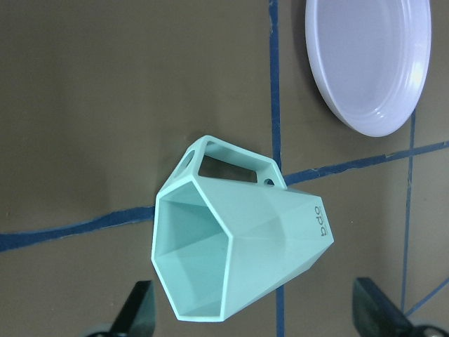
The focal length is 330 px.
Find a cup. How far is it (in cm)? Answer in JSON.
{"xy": [238, 246], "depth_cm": 16.5}
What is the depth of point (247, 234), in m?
0.169
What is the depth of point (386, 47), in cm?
35.2
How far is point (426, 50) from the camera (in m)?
0.363
